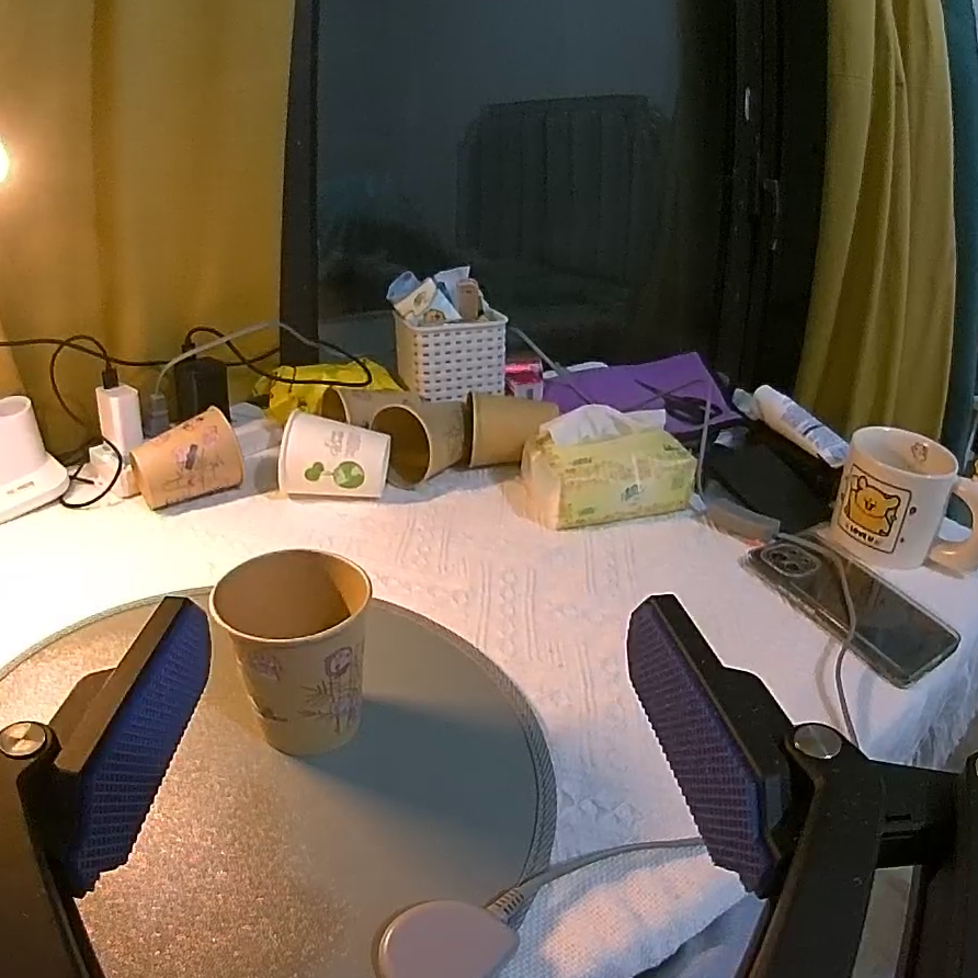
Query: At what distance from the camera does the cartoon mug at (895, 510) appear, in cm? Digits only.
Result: 41.1
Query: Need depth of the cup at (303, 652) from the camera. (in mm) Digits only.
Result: 266
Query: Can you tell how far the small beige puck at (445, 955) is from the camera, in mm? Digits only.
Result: 192
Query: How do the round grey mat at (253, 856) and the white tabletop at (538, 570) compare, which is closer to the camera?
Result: round grey mat
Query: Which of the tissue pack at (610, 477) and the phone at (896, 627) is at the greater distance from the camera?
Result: tissue pack
